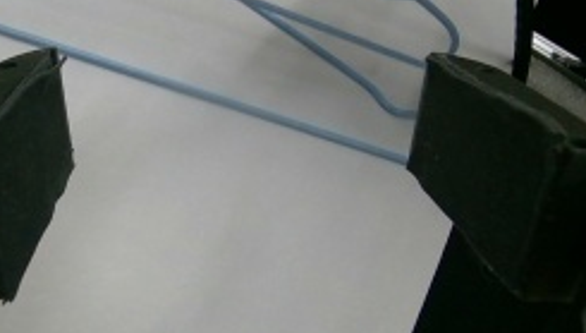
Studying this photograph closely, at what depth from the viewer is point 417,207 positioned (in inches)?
12.15

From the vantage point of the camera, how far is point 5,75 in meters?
0.09

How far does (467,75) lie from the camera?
10.4cm

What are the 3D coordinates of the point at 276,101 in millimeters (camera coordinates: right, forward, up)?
(-11, 308, 38)

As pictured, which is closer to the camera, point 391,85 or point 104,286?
point 104,286

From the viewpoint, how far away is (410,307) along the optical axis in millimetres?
275

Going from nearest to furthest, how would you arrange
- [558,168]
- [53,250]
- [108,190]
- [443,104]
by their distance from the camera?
[558,168] → [443,104] → [53,250] → [108,190]

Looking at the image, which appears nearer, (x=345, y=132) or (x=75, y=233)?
(x=75, y=233)

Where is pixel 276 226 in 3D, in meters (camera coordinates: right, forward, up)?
(-0.010, 0.267, -0.030)

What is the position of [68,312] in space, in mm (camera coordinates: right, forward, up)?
(-93, 206, -61)

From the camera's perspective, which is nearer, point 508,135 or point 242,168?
point 508,135

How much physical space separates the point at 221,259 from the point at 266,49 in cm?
14.4

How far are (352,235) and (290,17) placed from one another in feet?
0.51

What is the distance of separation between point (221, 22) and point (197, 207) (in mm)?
132

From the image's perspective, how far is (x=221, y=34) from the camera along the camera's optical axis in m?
0.32

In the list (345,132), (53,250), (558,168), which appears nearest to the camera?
(558,168)

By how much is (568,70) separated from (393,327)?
151.4 cm

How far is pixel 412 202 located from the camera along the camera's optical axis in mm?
310

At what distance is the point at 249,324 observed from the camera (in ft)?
0.78

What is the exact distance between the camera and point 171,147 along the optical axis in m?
0.26

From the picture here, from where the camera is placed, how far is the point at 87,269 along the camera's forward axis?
21.8 cm

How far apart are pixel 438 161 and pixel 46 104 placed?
79 millimetres

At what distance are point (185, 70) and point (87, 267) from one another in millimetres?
128
